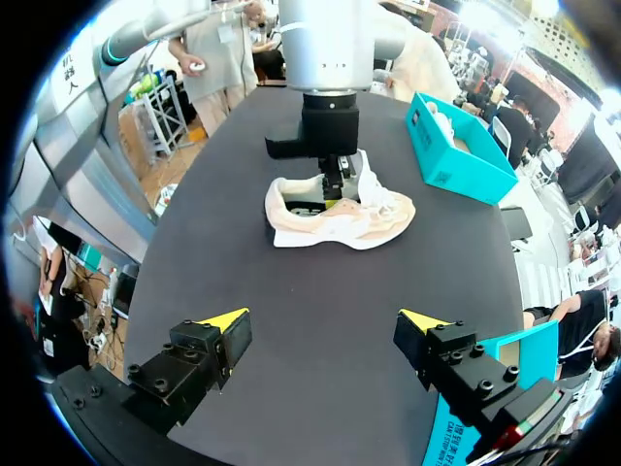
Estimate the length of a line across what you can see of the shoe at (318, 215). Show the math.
Real size ≈ 21.7 cm
Opposite edges: (275, 231), (389, 190)
Size in the image = √((389 − 275)² + (231 − 190)²) = 121 px
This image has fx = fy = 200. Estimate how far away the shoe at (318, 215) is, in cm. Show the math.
Distance from the camera = focal length × real size ÷ size in the image = 200 × 21.7 ÷ 121 = 35.9 cm
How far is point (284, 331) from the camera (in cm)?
30.5
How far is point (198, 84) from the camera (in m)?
0.609
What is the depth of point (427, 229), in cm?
42.4
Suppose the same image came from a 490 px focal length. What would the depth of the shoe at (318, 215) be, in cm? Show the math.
Distance from the camera = focal length × real size ÷ size in the image = 490 × 21.7 ÷ 121 = 87.9 cm
